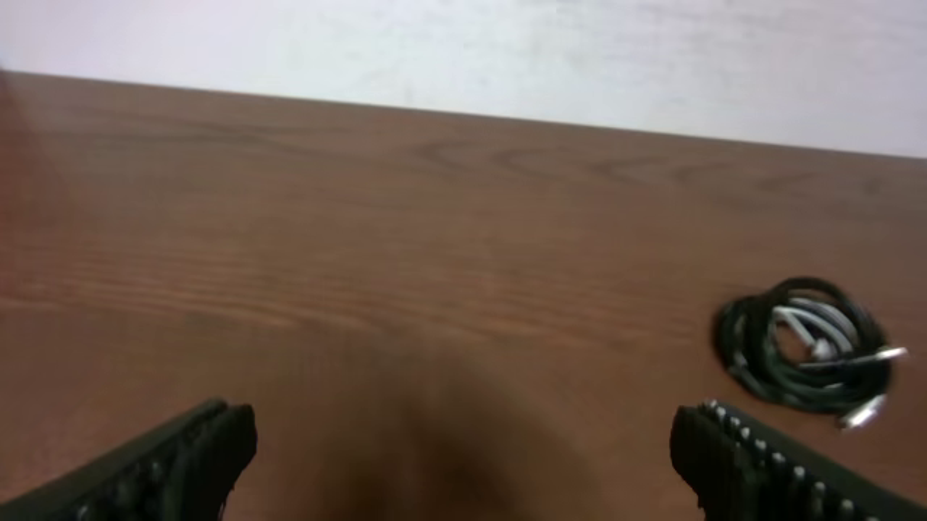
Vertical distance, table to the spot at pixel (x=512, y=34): 99 mm
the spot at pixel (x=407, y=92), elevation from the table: 21 mm
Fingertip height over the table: 183 mm
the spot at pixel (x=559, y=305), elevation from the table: 0 mm
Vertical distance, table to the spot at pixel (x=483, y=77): 47 mm
